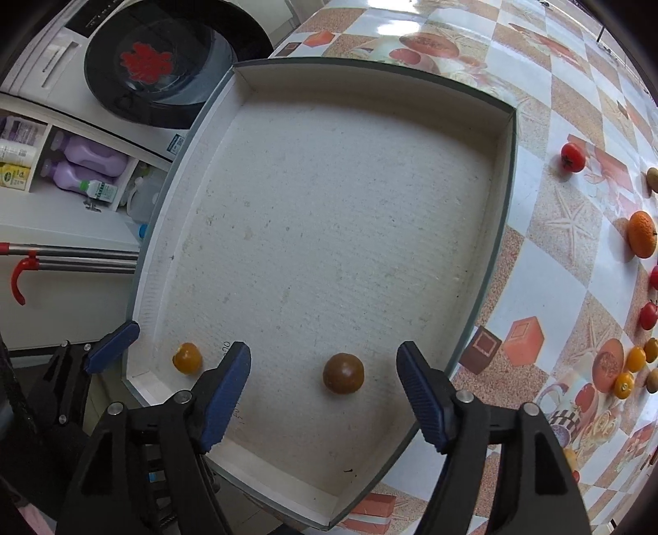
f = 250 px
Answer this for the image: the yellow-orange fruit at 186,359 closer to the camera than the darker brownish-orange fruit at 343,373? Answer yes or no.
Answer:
no
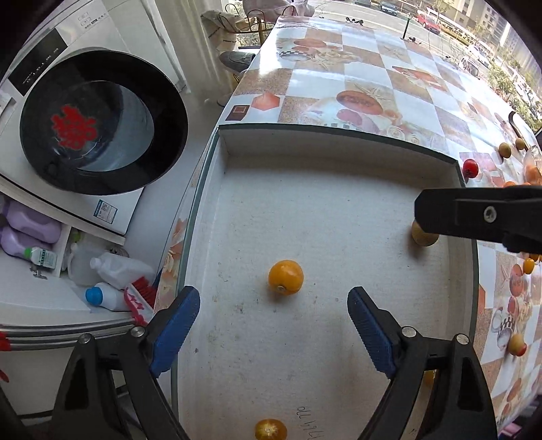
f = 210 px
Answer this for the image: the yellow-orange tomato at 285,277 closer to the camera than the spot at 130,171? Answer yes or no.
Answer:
yes
